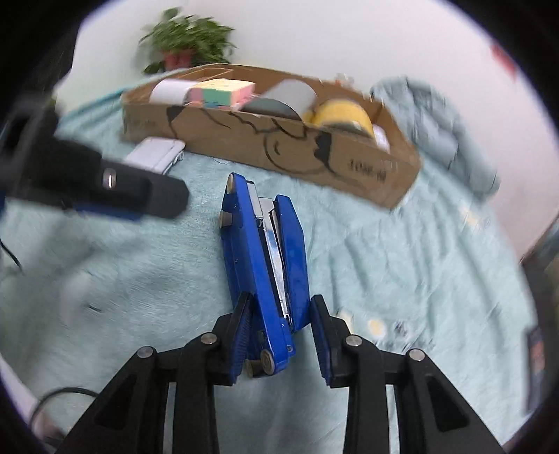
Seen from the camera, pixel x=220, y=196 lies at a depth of 211 millimetres.
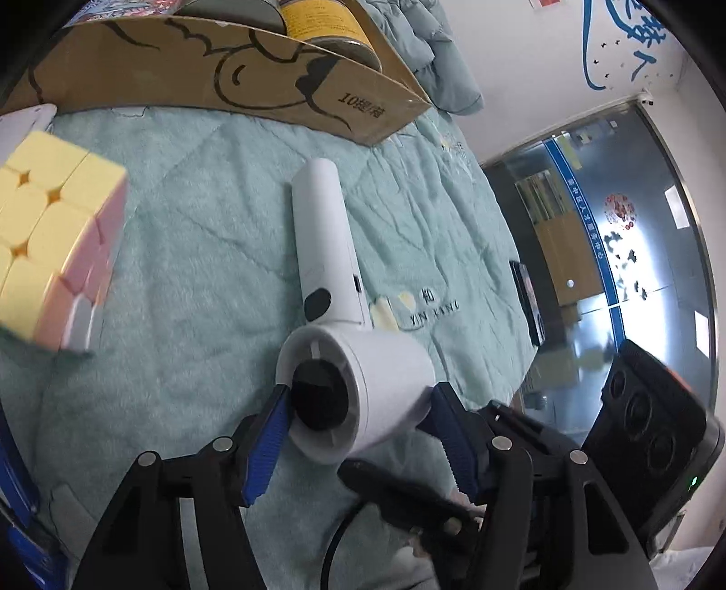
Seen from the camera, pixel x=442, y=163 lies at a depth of 343 millimetres.
